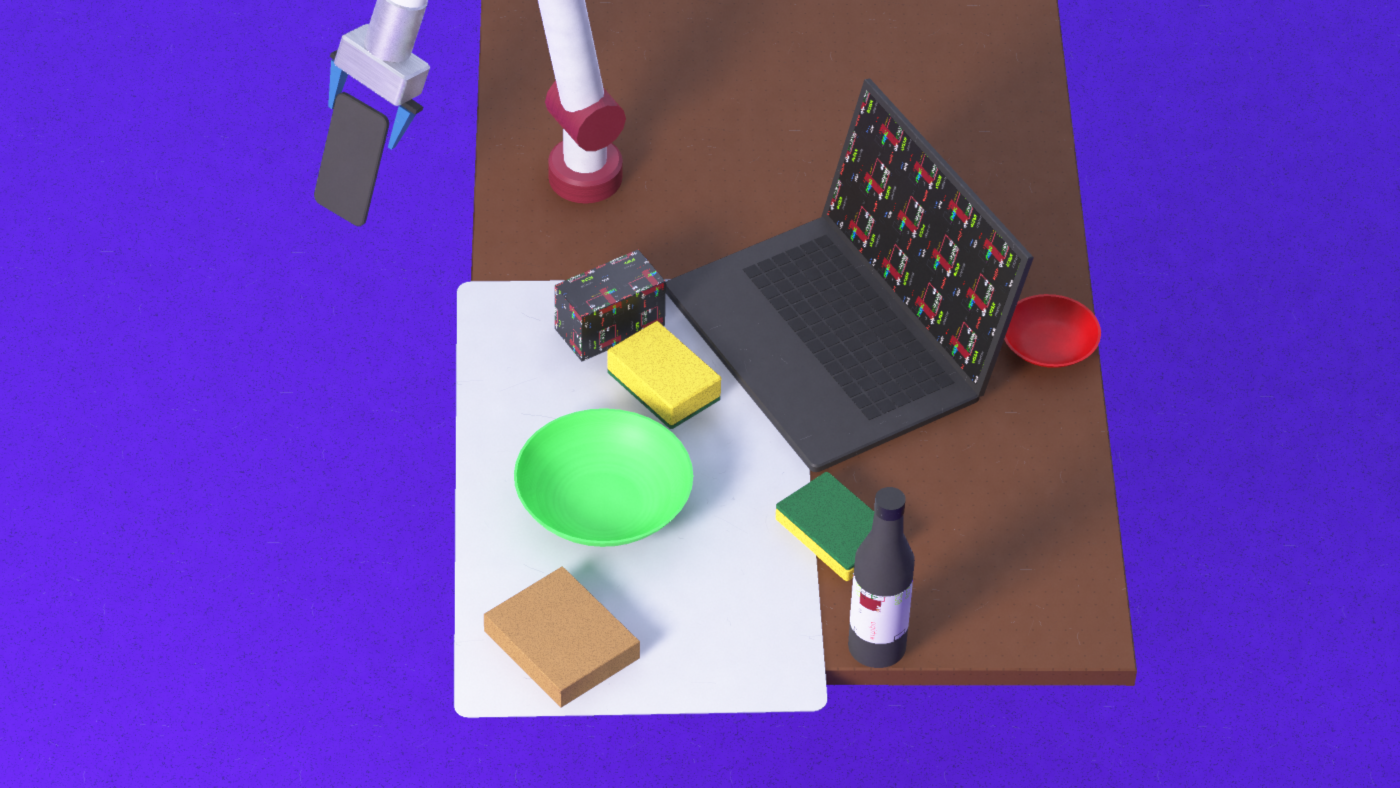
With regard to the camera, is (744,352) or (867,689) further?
(867,689)

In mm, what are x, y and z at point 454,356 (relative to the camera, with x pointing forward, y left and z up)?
(5262, 344, 53)

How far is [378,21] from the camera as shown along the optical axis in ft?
12.986

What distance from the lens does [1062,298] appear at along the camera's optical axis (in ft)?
13.724

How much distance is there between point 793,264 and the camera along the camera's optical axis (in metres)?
4.222

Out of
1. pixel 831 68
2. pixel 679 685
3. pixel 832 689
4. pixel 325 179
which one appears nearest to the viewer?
pixel 679 685

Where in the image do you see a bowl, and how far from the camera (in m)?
[1052,331], 4.174 m

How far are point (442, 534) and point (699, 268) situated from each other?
3.127ft

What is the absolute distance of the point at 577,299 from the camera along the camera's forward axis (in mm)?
4096

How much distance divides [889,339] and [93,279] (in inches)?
63.57

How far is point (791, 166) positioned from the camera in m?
4.350

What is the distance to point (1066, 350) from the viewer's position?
163.59 inches

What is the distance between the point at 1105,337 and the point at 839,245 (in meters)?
1.151

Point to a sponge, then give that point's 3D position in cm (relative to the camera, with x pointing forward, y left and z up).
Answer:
(827,521), at (395.0, -13.4, -13.4)

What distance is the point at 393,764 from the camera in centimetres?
477.9

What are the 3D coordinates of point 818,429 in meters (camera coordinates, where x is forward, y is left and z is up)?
(4.055, -0.128, -0.038)

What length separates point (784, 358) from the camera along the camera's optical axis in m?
4.125

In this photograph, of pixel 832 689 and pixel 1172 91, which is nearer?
pixel 832 689

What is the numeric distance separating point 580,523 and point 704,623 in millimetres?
185
